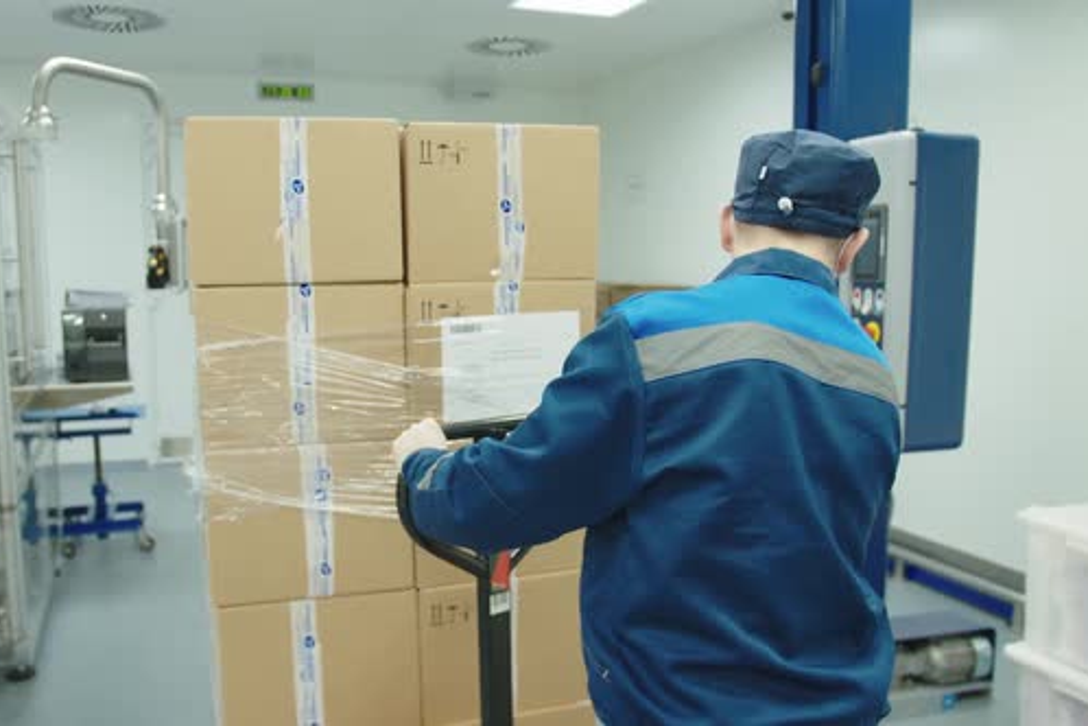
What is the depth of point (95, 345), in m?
3.758
